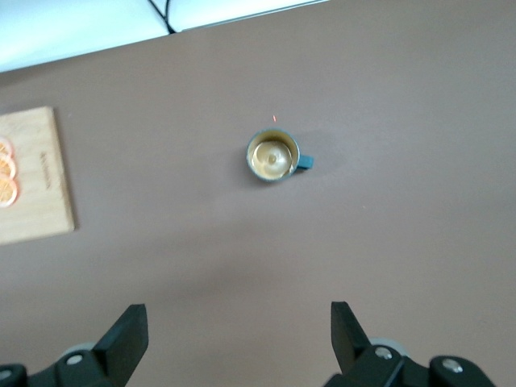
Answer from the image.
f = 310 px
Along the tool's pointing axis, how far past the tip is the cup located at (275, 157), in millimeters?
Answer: 420
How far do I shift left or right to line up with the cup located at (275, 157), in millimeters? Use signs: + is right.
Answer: 43
